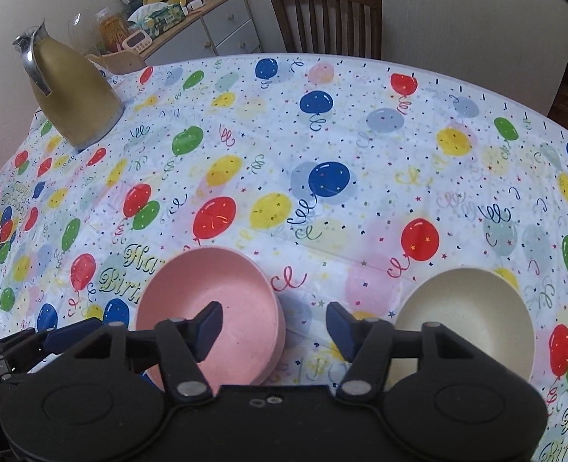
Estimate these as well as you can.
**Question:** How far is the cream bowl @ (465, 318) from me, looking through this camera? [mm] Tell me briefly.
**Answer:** In camera coordinates, the cream bowl @ (465, 318) has a depth of 185 mm.

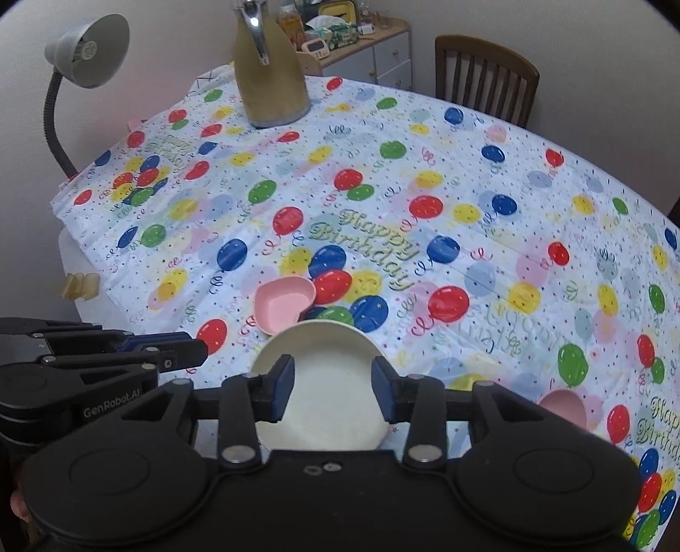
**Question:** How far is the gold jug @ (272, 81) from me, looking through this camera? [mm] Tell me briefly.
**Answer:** In camera coordinates, the gold jug @ (272, 81) has a depth of 504 mm.

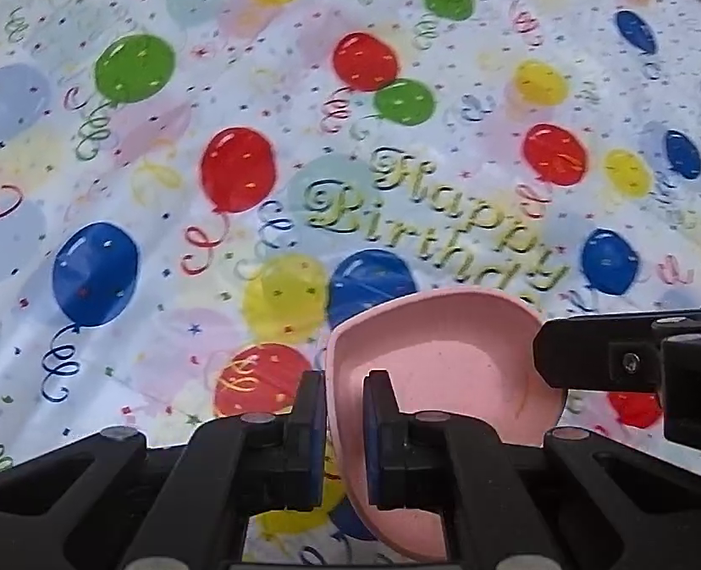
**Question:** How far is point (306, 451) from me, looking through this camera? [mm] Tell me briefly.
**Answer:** In camera coordinates, point (306, 451) has a depth of 105 mm.

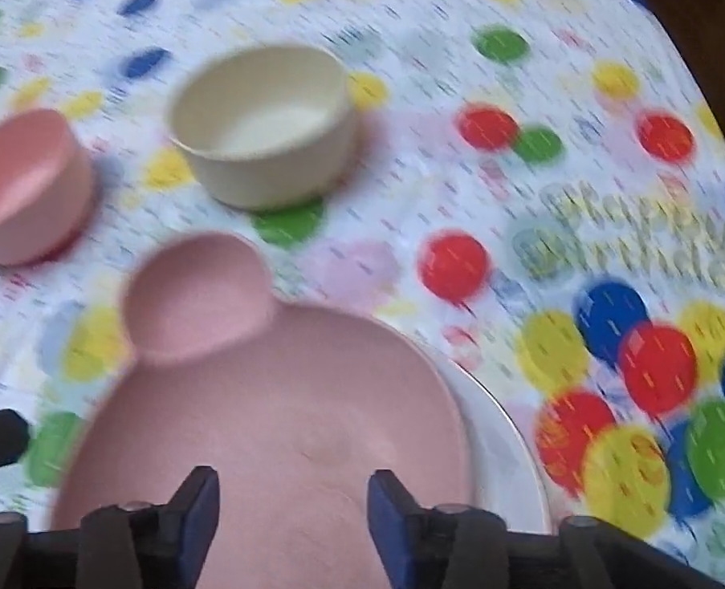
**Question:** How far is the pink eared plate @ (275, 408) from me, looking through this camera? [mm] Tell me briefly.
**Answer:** In camera coordinates, the pink eared plate @ (275, 408) has a depth of 259 mm.

